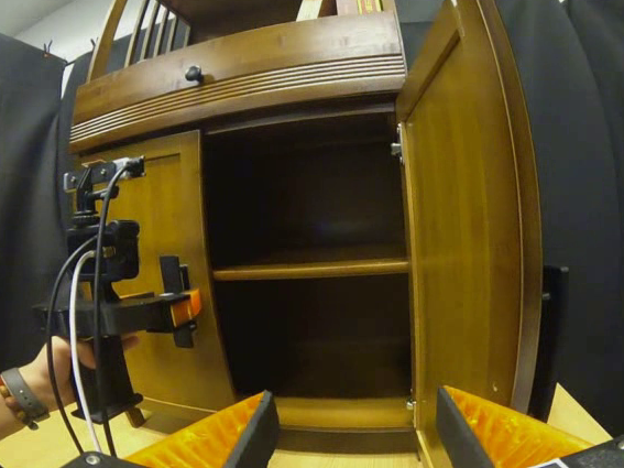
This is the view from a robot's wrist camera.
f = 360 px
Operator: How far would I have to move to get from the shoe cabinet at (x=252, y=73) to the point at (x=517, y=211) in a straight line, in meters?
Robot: 0.435 meters
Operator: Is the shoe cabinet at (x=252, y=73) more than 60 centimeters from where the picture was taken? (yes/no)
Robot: no
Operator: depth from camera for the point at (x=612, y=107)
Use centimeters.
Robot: 71.7 centimeters
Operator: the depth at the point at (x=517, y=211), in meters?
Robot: 0.134 meters
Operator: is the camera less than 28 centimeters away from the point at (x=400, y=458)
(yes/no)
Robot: no
